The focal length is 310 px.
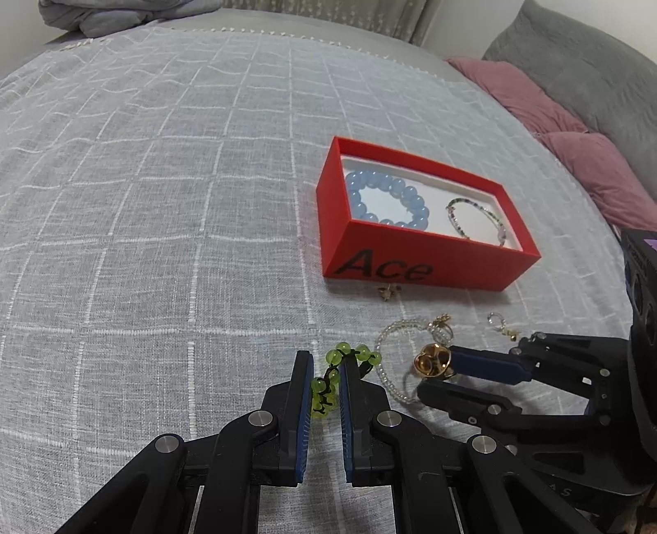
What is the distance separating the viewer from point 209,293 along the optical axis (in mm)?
180

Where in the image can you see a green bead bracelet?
(329, 386)

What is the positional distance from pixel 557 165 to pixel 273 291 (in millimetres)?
857

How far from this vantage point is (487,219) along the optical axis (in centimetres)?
25.3

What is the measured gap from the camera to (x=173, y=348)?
0.506 feet

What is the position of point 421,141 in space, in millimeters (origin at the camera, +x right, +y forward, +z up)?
(128, 394, 191)

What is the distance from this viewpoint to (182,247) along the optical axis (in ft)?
0.633

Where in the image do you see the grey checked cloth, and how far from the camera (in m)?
[164,206], 0.210 m

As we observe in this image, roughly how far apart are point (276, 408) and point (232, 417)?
86mm

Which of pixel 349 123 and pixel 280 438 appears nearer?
pixel 280 438

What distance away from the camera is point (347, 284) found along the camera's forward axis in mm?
217

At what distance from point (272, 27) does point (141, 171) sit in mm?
801

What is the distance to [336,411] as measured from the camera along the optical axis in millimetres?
160

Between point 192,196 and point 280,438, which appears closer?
point 280,438

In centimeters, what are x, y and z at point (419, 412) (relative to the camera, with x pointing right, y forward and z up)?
(5.6, 17.5, -8.5)

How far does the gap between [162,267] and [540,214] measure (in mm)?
497

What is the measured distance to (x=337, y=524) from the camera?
4.86 inches

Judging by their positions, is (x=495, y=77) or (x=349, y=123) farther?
(x=495, y=77)

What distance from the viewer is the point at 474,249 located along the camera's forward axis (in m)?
0.202
